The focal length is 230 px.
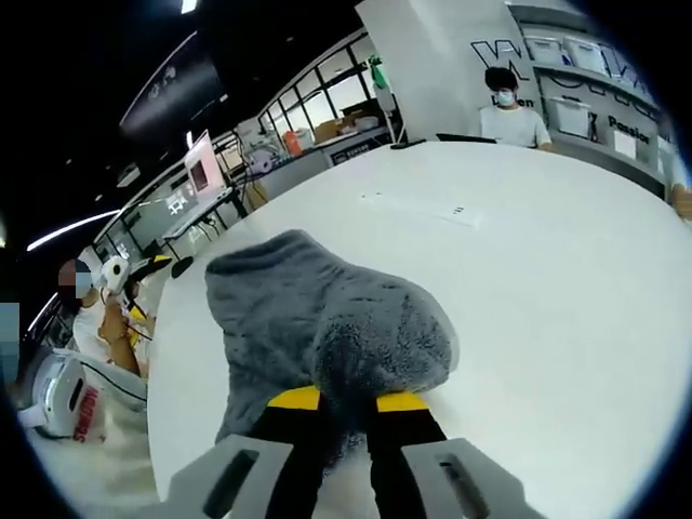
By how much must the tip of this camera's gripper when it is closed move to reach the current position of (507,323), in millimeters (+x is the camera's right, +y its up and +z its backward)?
(129, 14, -34)

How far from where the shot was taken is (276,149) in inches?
147.46

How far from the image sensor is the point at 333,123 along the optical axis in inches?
97.73

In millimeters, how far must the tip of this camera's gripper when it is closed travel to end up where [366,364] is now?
39

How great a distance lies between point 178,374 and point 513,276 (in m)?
0.461

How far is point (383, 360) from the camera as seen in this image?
0.093m

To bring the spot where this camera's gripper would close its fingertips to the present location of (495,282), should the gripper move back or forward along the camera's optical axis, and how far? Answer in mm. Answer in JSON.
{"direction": "forward", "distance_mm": 71}

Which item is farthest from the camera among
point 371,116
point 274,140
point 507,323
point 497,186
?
point 274,140

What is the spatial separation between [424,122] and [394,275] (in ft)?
8.713

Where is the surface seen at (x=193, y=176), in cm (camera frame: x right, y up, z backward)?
(-67.2, 43.7, -74.7)

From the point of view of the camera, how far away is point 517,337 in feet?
0.483

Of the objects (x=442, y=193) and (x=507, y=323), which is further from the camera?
(x=442, y=193)

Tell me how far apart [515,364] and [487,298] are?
0.076m

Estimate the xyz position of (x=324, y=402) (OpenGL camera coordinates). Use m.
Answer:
(-0.010, -0.056, -0.090)

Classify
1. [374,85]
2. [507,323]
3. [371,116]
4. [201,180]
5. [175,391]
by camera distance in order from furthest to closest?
[371,116] > [374,85] > [201,180] > [175,391] > [507,323]

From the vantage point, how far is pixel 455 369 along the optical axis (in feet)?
0.494

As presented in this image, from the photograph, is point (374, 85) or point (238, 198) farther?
point (374, 85)

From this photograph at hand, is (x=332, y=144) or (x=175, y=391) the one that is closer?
(x=175, y=391)

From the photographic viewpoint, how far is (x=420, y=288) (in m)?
0.232

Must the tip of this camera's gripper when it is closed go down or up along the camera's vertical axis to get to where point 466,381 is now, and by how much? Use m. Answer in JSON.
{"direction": "down", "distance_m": 0.021}

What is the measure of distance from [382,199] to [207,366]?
43.0cm

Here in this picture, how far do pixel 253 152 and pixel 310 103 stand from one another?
5.741 feet

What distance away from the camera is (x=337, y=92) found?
316.4 cm

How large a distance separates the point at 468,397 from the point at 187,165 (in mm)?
1149

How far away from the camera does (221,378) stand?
0.223 meters

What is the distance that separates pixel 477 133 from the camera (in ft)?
3.537

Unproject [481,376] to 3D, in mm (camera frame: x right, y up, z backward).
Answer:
(100, -74, -136)
